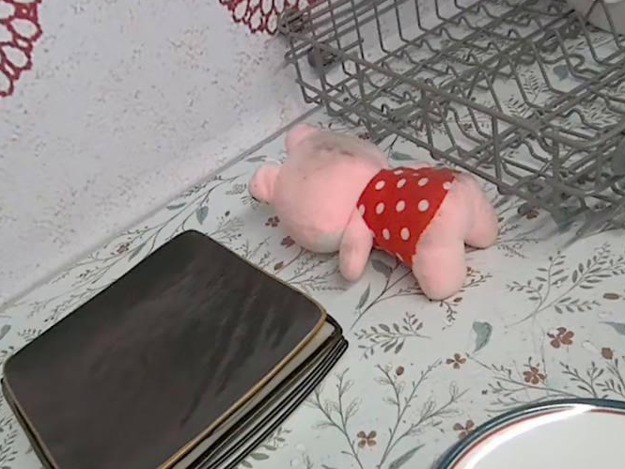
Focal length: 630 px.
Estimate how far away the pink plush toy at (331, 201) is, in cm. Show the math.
Real span ≈ 19.2 cm
Edge pixels: (254, 174), (464, 248)
Span in pixels = √((464 − 254)² + (248 − 174)²) = 223 px
Distance from the camera = focal length × real span ÷ span in pixels = 630 × 19.2 ÷ 223 = 54.2 cm
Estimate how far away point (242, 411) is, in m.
0.411
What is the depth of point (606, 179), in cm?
46.7
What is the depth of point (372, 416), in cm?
43.3
